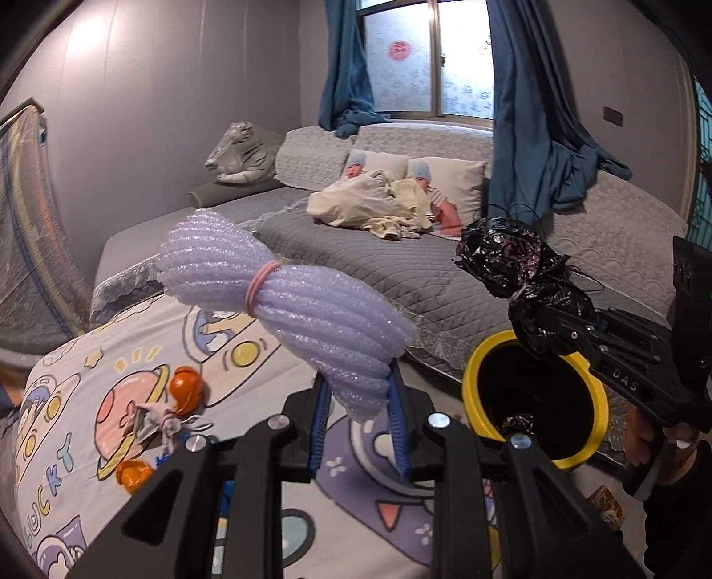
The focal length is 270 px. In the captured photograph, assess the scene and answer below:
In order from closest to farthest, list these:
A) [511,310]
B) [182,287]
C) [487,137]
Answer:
[182,287] < [511,310] < [487,137]

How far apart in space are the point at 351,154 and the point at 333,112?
495 millimetres

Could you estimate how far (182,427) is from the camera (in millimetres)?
261

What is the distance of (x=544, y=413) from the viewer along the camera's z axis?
0.421 m

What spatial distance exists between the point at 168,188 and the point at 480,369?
2.233 metres

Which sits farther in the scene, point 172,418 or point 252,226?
point 252,226

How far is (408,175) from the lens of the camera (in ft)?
3.901

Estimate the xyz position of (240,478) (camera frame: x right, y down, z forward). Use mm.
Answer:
(-29, 44, 54)

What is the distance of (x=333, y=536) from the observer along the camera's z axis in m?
0.175

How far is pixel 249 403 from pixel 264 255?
25.2cm

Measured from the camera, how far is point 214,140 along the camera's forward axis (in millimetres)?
1668

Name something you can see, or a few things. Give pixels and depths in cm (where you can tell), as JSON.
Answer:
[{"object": "yellow-rimmed bin", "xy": [599, 401]}, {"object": "grey quilted bed", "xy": [401, 276], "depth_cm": 82.6}, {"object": "crumpled cream blanket", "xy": [370, 205], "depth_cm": 106.8}, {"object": "white plush tiger", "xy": [243, 154], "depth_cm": 173.3}, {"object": "frosted window", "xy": [427, 58]}, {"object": "cartoon bedspread", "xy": [111, 401]}]

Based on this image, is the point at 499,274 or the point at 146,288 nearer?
the point at 499,274

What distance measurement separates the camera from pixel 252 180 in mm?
1815

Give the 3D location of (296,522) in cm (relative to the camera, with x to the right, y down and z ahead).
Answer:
(-5.5, 20.1, 18.7)

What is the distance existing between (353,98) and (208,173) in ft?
4.088

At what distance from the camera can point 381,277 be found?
860 mm

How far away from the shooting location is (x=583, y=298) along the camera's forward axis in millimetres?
158
